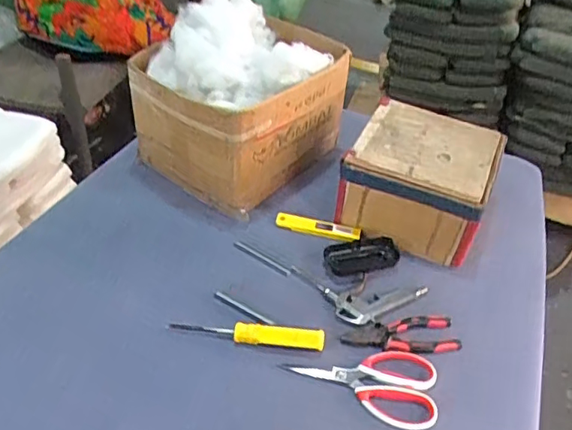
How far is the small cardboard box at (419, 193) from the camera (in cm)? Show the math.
Opposite edges: (343, 156), (486, 204)
Actual size across the line of sight ≈ 24.3 cm
Size in the image = √((486 − 343)² + (204 − 156)²) = 151 px
Focal length ≈ 540 px
Distance = focal length × actual size ÷ size in the image = 540 × 24.3 ÷ 151 = 86.9 cm
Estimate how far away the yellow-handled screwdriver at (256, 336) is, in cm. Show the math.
Opposite edges: (168, 325), (324, 341)
Actual size across the line of sight ≈ 20.0 cm
Size in the image = √((324 − 168)² + (341 − 325)²) = 157 px
Distance = focal length × actual size ÷ size in the image = 540 × 20.0 ÷ 157 = 68.8 cm
